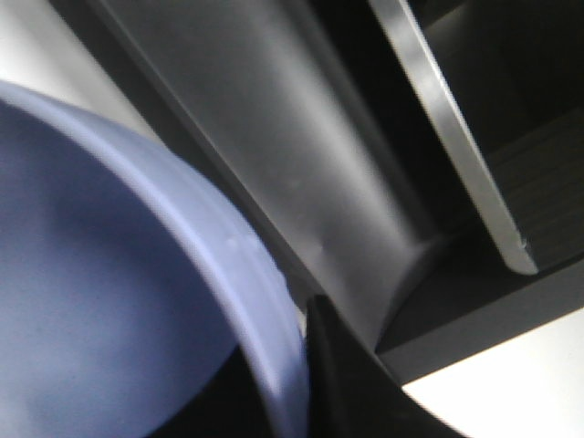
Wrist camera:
The camera sees the spot at pixel 31,349 at a depth of 15.9 centimetres.
Between the spot at pixel 161,309 and the spot at pixel 179,237, the one that comes first in depth is the spot at pixel 179,237.
The spot at pixel 232,310 is at a depth of 7.8 centimetres.
In camera coordinates, the spot at pixel 5,14 has a depth of 27.1 centimetres.
The range from the camera to the spot at pixel 453,410 is 44.1 centimetres.
Along the camera's viewing axis, the spot at pixel 87,314 is 16.3 centimetres out.
